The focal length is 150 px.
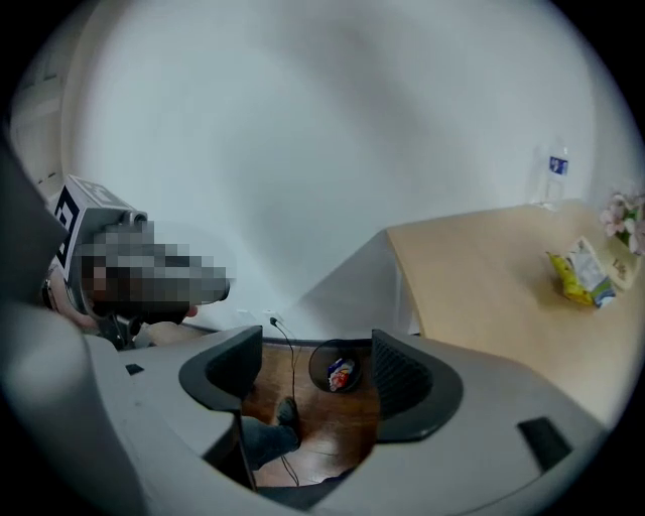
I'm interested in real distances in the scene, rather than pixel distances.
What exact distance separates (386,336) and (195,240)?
0.700 metres

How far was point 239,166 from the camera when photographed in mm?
331

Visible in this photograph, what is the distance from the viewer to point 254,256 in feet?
1.663

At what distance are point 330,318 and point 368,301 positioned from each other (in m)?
0.214

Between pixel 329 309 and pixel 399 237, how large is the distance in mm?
438

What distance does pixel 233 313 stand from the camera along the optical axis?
0.822 meters

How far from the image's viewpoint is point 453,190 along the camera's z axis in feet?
0.924

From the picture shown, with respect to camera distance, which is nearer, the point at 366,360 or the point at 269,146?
the point at 269,146

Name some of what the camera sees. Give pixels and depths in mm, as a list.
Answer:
- bin (341,371): 671 mm

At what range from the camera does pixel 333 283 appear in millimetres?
528

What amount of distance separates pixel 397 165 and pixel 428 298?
0.278 m

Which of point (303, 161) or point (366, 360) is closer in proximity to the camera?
point (303, 161)

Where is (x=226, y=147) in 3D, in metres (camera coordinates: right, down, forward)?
(-0.239, -0.277, 0.302)

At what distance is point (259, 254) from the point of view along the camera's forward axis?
498mm

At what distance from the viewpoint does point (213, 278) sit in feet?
0.351

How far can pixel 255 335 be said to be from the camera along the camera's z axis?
0.254ft

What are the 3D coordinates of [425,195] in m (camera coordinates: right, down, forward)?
(0.253, -0.146, 0.305)

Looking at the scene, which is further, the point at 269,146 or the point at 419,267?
the point at 269,146
